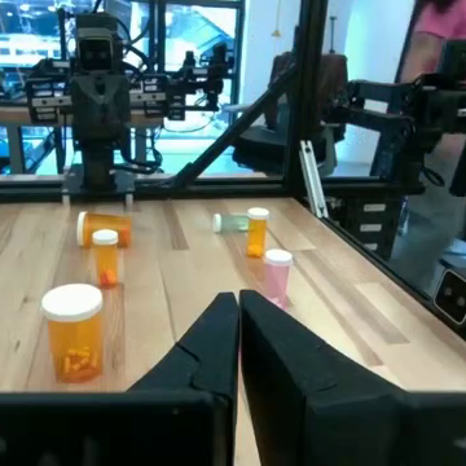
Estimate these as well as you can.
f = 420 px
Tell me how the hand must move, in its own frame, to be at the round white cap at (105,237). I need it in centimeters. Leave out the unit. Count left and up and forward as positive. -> (10.9, -9.8, 32.4)
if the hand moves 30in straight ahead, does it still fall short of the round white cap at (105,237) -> No.
